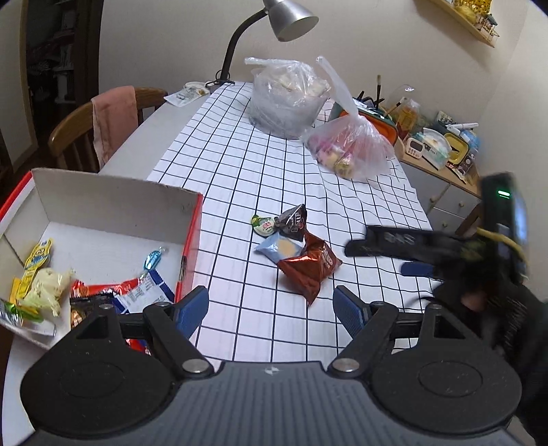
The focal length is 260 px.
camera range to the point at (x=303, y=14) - 512mm
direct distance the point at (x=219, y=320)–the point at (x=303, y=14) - 744mm
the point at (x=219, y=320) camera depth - 312mm
